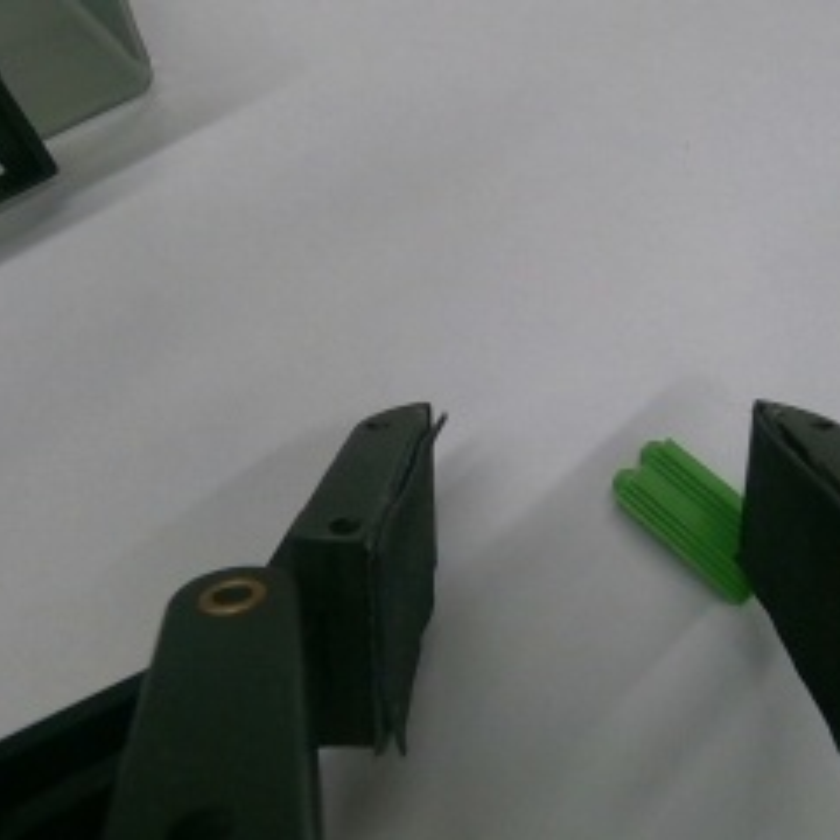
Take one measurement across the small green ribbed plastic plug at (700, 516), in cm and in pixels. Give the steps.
True size ≈ 1.3 cm
Endpoints: (668, 552), (729, 484)
Size in pixels = √((729 − 668)² + (552 − 484)²) = 91 px
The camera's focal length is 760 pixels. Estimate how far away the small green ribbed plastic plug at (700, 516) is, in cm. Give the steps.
Depth = focal length × true size / size in pixels = 760 × 1.3 / 91 = 10.9 cm
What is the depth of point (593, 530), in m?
0.114
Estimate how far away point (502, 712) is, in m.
0.102
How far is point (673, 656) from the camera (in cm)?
10.7
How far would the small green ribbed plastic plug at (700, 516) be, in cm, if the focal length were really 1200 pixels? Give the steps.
Depth = focal length × true size / size in pixels = 1200 × 1.3 / 91 = 17.1 cm
